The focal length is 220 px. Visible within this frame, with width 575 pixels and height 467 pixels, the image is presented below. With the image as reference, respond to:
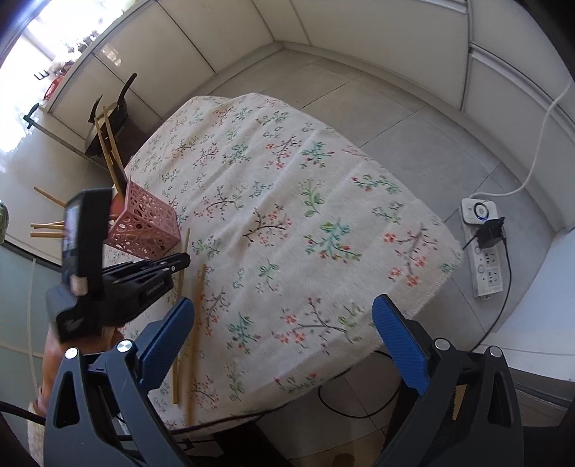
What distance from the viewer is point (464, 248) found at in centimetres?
35.8

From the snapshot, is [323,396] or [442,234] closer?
[442,234]

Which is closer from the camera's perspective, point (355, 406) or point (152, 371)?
point (152, 371)

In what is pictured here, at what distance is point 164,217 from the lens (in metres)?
0.29

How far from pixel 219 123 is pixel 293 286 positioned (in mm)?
343

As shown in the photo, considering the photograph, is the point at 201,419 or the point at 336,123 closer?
the point at 201,419

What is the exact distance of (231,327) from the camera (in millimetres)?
216

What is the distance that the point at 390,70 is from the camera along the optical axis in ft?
1.64

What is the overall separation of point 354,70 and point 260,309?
37.03 inches

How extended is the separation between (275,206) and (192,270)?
5.26 inches

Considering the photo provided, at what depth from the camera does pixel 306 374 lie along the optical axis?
174 mm

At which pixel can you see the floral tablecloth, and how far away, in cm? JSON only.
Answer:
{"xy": [288, 216], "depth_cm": 24.0}

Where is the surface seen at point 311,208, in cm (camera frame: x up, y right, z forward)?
(3.0, 2.9, 23.2)

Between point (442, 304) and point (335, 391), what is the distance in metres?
0.28

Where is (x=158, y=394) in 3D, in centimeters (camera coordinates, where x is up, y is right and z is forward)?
(-22.7, -18.1, 22.0)

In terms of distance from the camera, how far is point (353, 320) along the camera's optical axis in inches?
6.87

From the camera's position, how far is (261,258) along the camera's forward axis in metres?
0.23

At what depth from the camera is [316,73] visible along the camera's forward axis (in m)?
0.75
